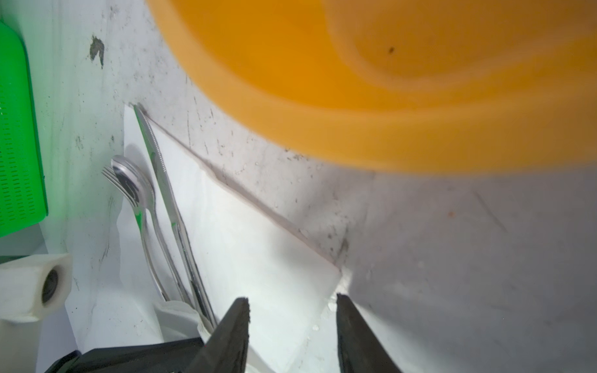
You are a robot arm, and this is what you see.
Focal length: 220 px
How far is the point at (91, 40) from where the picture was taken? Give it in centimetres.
18.8 cm.
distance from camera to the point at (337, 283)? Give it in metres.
0.105 m.
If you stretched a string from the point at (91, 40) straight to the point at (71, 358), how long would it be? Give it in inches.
9.6 in.
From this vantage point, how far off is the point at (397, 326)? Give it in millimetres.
94 mm.
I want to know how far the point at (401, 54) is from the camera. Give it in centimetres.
7.3 cm.
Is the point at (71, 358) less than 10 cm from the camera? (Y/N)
N.
